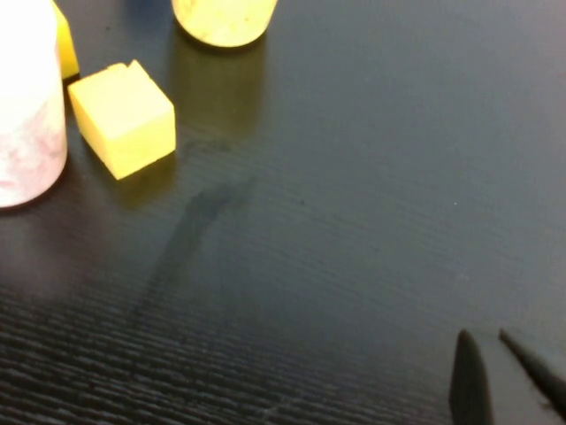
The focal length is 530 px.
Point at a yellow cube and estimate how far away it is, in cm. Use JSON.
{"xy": [125, 115], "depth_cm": 26.2}
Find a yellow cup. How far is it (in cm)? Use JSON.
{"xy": [218, 22], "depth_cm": 32.4}
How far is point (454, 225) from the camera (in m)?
0.31
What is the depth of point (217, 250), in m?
0.28
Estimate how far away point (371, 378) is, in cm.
26.3
